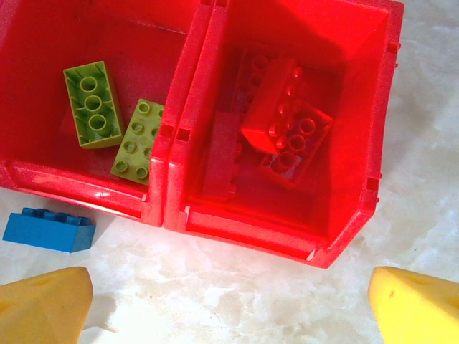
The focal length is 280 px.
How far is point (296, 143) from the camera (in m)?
0.223
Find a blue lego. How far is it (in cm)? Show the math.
Pixel: (44, 228)
Opposite edges: (46, 248), (53, 212)
Size in the image = √((53 − 46)² + (248 − 212)²) = 37 px
Actual size ≈ 2.5 cm
Distance from the camera = focal length × actual size / size in the image = 280 × 2.5 / 37 = 18.9 cm
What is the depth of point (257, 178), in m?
0.234
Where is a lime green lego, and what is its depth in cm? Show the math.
Pixel: (99, 125)
Opposite edges: (85, 64), (104, 147)
Size in the image = √((104 − 85)² + (147 − 64)²) = 85 px
Actual size ≈ 6.7 cm
Distance from the camera = focal length × actual size / size in the image = 280 × 6.7 / 85 = 22.1 cm
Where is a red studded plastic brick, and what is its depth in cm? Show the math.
Pixel: (219, 188)
Opposite edges: (217, 200), (228, 113)
Size in the image = √((228 − 217)² + (200 − 113)²) = 88 px
Actual size ≈ 6.4 cm
Distance from the camera = focal length × actual size / size in the image = 280 × 6.4 / 88 = 20.4 cm
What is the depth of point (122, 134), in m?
0.216
